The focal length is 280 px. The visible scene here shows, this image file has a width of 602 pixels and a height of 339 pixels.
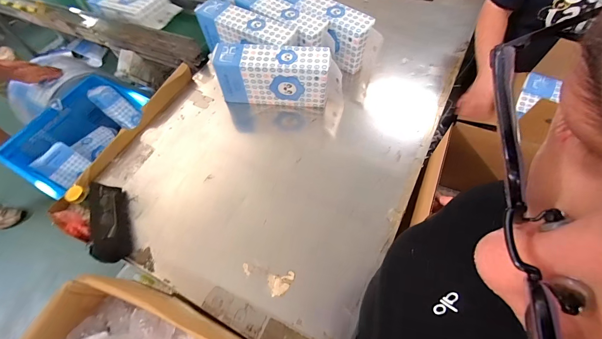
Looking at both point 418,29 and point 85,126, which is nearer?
point 418,29

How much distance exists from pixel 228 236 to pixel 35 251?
1.577m

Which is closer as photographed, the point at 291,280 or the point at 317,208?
the point at 291,280

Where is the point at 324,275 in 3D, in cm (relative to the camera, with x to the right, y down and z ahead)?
(5.4, 24.5, 65.7)

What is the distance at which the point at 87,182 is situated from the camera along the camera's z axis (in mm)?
740

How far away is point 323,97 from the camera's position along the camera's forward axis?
0.860 meters

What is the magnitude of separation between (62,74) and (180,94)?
2.980ft

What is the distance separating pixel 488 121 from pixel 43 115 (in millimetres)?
1812

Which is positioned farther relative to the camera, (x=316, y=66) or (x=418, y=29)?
(x=418, y=29)

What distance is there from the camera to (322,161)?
2.636ft

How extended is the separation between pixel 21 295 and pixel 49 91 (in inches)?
41.59

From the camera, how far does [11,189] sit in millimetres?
1493

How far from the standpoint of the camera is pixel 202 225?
2.353 ft

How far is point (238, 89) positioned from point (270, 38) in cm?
17.6

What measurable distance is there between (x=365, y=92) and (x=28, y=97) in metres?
1.542

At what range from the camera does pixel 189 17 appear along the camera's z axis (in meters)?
1.144

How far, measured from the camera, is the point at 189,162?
80.8 cm

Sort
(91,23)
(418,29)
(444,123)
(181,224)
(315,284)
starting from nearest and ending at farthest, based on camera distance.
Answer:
(315,284) < (181,224) < (444,123) < (418,29) < (91,23)

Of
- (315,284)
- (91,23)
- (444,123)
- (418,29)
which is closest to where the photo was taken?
(315,284)

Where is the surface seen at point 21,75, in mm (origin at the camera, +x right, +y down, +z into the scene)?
(-1261, -426, 1278)

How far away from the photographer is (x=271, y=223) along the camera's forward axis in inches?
28.12

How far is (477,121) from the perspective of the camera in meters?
0.865

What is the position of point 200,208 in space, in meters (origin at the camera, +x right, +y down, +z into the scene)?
(-0.263, 0.102, 0.738)
